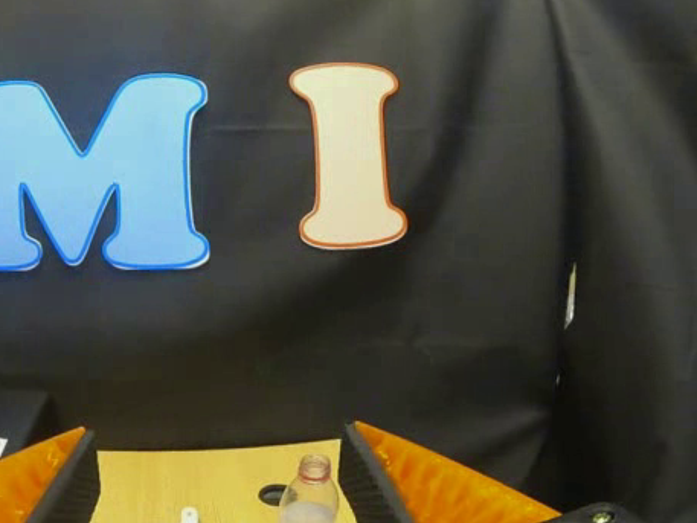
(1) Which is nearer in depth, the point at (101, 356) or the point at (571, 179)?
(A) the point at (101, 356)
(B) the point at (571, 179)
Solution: A
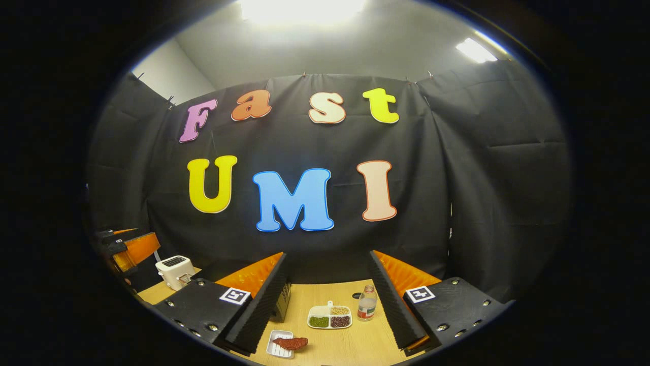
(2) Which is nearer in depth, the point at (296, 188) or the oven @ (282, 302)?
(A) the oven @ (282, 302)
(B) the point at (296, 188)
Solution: A
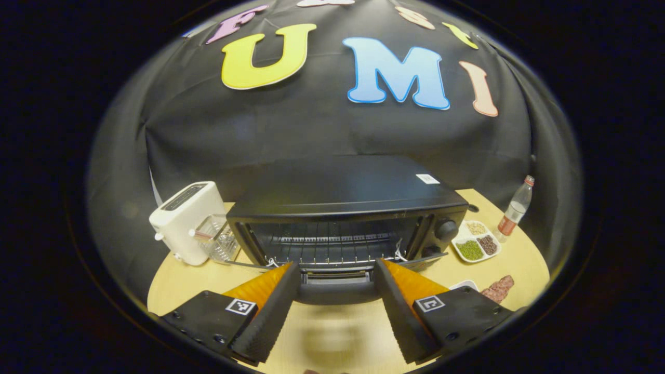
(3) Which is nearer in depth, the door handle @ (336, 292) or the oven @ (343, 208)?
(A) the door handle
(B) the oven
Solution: A
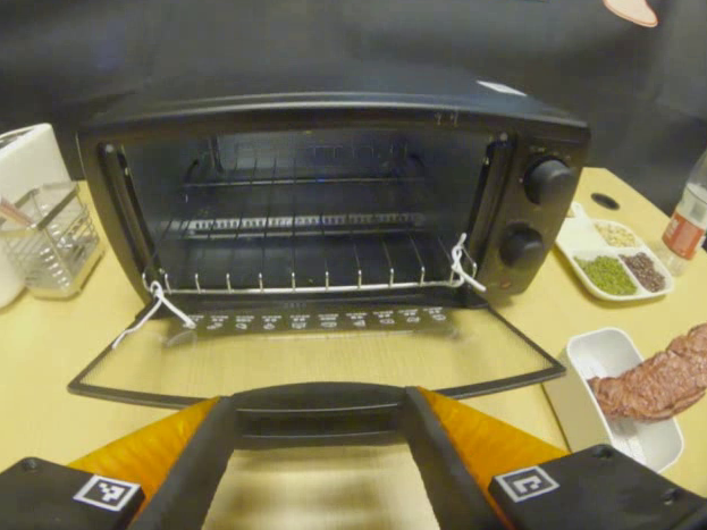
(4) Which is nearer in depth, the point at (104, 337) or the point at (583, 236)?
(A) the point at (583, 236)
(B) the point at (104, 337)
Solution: B
